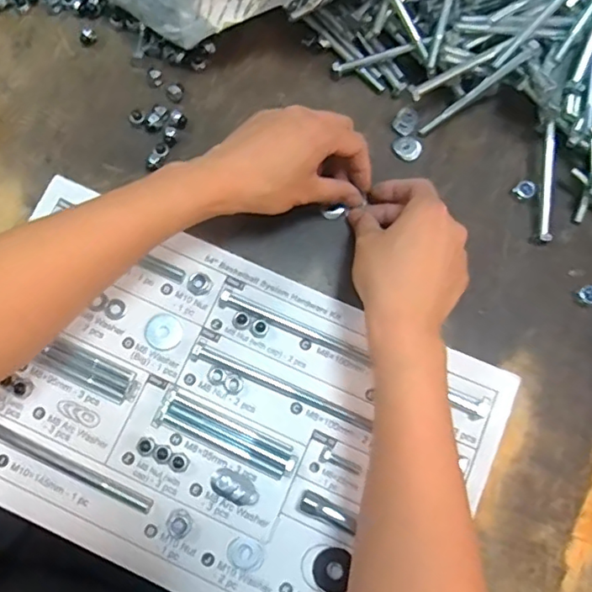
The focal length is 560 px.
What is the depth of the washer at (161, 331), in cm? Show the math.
Opposite edges: (144, 332), (183, 332)
True span ≈ 3.0 cm
Span in pixels = 183 − 144 = 39 px
Depth = focal length × true span ÷ span in pixels = 560 × 3.0 ÷ 39 = 43.1 cm
